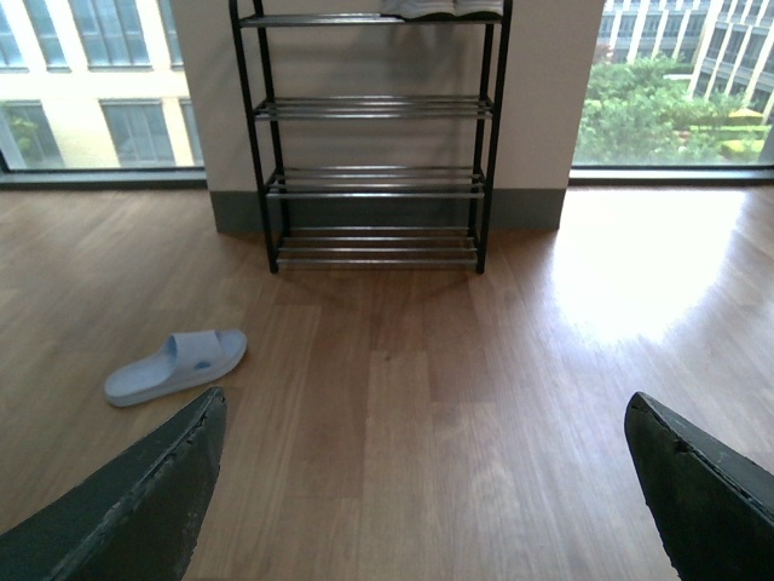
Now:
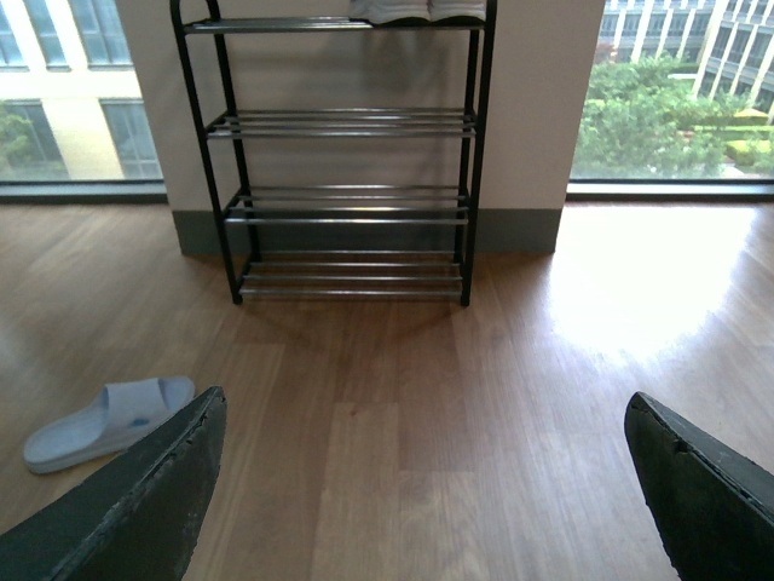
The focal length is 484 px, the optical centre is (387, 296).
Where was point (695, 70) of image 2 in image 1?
[691, 71]
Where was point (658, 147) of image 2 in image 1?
[655, 147]
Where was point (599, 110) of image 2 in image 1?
[595, 110]
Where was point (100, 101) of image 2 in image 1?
[101, 101]
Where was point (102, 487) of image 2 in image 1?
on the gripper
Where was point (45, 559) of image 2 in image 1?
on the gripper
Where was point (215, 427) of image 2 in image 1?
on the gripper
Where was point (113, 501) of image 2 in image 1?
on the gripper
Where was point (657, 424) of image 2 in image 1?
on the gripper
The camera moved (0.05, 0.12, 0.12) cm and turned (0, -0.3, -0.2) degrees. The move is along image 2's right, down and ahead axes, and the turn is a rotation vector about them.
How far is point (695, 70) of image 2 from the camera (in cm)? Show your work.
Match in image 1: (691, 71)
Lens distortion: small
Without the rotation = (691, 71) rotated by (0, 0.3, 0.2) degrees = (695, 71)
Parallax in y = 71 − 70 = 1 px, too small to triangulate
Estimated depth ≈ 135.6 cm
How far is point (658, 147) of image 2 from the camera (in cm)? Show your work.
Match in image 1: (655, 147)
Lens distortion: small
Without the rotation = (655, 147) rotated by (0, 0.3, 0.2) degrees = (659, 148)
Parallax in x = 659 − 658 = 1 px, too small to triangulate
Estimated depth ≈ 146.9 cm
